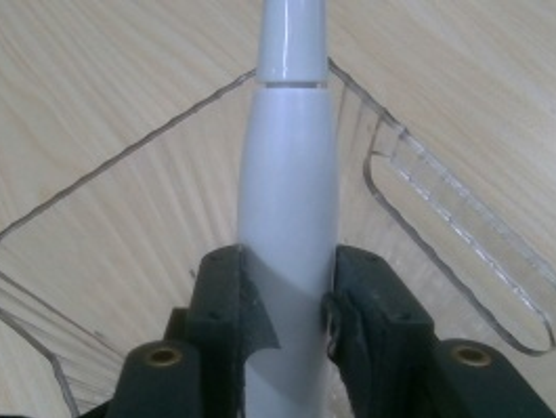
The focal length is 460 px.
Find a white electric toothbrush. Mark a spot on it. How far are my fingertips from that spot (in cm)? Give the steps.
Where the fingertips would meet: pixel (282, 278), depth ≈ 11.2 cm
White electric toothbrush: pixel (286, 230), depth ≈ 8.4 cm
Forward = object depth - fingertip depth = 8.4 - 11.2 = -2.8 cm
Right of the fingertips ≈ -0.2 cm
Down from the fingertips ≈ -1.1 cm
Straight-line distance = √(forward² + right² + down²) = √((-2.8)² + (-0.2)² + (-1.1)²) = 3.0 cm
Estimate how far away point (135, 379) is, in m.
0.064
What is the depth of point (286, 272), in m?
0.086
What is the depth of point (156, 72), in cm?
27.4
